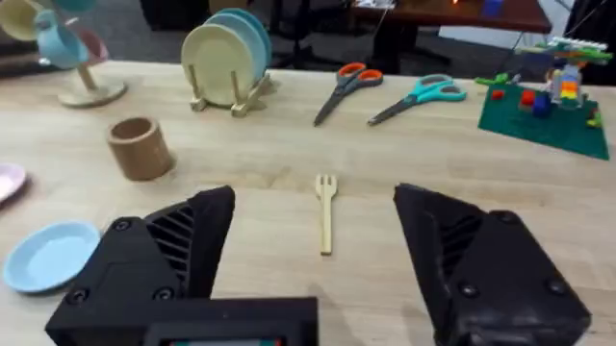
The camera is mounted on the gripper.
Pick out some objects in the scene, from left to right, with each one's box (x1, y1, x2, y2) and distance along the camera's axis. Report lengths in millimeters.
- pink plate: [0, 163, 26, 203]; 412 mm
- light blue plate: [4, 221, 100, 293]; 334 mm
- light blue mug: [35, 10, 89, 69]; 469 mm
- wooden mug stand: [58, 63, 127, 109]; 555 mm
- pink mug: [65, 18, 109, 66]; 575 mm
- wooden cup: [107, 117, 173, 181]; 389 mm
- pale yellow plate: [182, 24, 255, 106]; 498 mm
- wooden mug stand: [189, 65, 274, 117]; 522 mm
- light blue plate: [205, 13, 268, 82]; 506 mm
- light blue plate: [218, 8, 272, 65]; 529 mm
- teal handled scissors: [314, 62, 383, 126]; 602 mm
- wooden fork: [315, 174, 338, 256]; 404 mm
- teal handled scissors: [368, 74, 467, 126]; 580 mm
- green lego baseplate: [478, 85, 609, 161]; 496 mm

